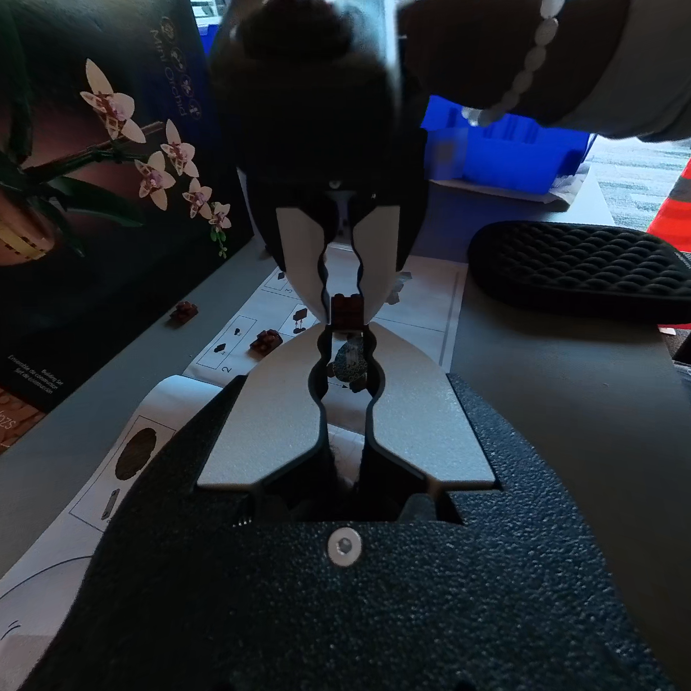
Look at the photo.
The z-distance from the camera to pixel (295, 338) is 11.4 centimetres.
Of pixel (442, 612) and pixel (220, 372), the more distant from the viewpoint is pixel (220, 372).
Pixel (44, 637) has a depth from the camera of 12.0 centimetres.
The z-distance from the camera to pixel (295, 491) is 7.0 centimetres.
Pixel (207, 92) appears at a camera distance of 22.6 centimetres.
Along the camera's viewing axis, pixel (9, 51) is 13.2 centimetres out.
